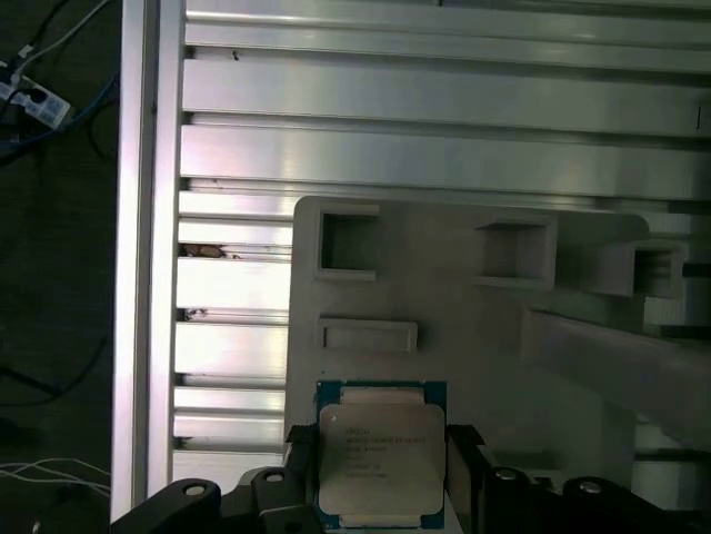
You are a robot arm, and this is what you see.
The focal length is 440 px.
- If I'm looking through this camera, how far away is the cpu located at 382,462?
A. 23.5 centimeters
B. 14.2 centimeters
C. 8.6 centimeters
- B
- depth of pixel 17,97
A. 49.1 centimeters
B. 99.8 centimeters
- B
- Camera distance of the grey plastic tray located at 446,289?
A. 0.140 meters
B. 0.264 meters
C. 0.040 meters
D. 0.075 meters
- B
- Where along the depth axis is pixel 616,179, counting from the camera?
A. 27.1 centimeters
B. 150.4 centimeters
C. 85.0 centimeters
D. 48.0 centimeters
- A
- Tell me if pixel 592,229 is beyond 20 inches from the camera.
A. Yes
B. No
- B
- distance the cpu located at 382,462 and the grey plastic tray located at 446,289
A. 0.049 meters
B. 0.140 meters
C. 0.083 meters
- B
